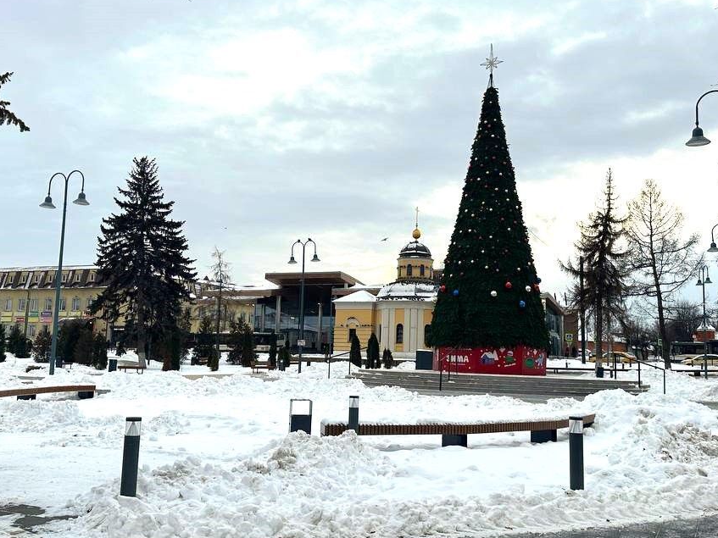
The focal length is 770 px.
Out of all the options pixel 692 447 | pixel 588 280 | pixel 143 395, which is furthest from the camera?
pixel 588 280

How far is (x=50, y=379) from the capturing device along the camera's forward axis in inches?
1140

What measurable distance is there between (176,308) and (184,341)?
5617 millimetres

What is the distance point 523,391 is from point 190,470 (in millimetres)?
21735

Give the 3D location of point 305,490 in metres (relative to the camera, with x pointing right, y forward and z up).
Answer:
(-0.57, 8.33, -2.36)

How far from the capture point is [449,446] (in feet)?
42.0

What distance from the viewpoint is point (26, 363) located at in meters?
41.8

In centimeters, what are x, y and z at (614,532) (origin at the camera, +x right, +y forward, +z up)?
(246, 748, -254)

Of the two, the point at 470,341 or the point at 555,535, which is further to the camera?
the point at 470,341

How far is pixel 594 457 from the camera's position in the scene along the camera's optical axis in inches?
440

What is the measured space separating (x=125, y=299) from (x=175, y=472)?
44179 millimetres

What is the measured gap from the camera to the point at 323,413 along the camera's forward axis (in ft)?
60.5

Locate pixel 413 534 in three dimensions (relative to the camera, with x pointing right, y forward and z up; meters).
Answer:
(0.51, 7.32, -2.48)

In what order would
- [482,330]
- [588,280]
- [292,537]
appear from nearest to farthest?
[292,537]
[482,330]
[588,280]

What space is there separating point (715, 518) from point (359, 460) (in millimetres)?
4131

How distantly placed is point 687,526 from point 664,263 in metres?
43.1

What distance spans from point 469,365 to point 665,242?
68.8ft

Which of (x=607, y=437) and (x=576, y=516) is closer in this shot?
(x=576, y=516)

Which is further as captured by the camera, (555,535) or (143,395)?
(143,395)

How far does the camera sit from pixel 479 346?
1335 inches

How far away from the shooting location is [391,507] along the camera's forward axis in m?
7.77

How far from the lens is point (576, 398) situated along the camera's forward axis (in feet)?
82.0

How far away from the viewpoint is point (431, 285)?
228ft
